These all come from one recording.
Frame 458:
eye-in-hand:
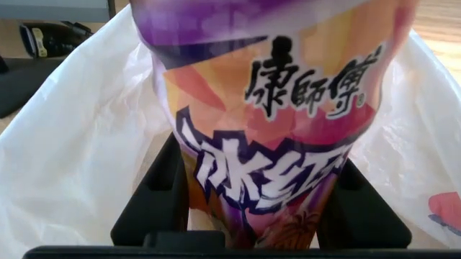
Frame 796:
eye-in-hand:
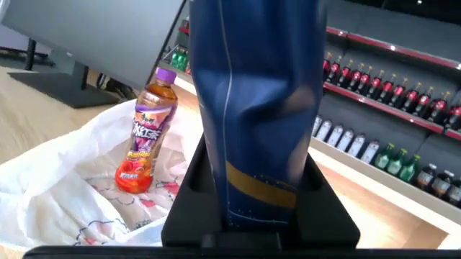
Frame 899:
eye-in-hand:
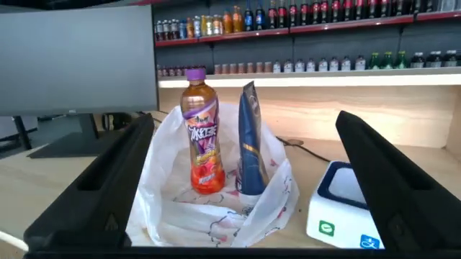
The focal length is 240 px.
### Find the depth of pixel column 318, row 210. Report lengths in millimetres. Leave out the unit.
290

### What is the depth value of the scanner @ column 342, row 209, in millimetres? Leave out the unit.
280

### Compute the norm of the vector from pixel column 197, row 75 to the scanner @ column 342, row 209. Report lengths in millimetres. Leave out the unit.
278

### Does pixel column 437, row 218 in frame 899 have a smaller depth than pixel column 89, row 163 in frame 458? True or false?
true

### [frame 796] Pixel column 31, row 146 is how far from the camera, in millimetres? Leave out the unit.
431

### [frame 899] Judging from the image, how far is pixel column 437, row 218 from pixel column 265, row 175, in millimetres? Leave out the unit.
308

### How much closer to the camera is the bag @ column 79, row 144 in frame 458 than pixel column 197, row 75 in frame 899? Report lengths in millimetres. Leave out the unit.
269

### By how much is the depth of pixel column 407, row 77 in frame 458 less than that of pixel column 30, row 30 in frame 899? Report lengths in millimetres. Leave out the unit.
497

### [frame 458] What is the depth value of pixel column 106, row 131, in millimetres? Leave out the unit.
124

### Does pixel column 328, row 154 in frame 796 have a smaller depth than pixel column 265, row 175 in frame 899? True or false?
false

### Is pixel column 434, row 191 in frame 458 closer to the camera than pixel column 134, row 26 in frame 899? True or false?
true

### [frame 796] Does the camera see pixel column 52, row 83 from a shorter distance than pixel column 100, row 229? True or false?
false

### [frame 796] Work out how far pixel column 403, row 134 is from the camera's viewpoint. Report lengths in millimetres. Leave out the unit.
1474

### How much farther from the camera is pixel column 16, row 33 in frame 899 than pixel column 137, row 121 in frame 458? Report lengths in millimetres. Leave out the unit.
489

